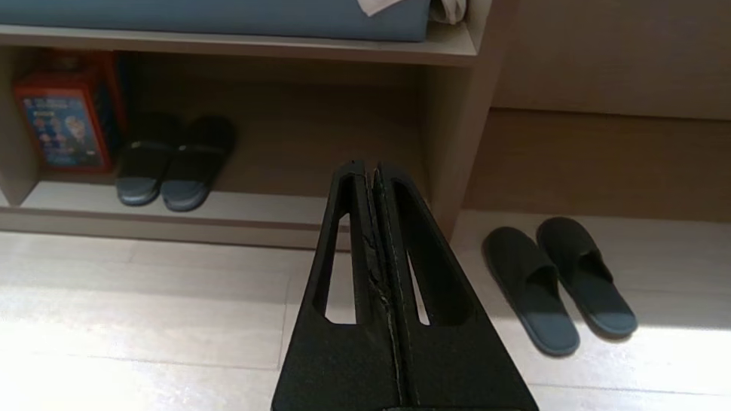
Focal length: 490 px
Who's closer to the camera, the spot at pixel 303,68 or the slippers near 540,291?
Closer: the slippers near 540,291
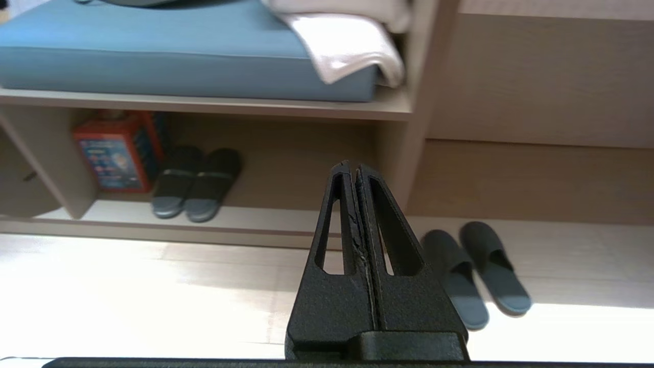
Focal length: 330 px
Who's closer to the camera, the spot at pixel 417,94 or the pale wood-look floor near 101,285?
Closer: the spot at pixel 417,94
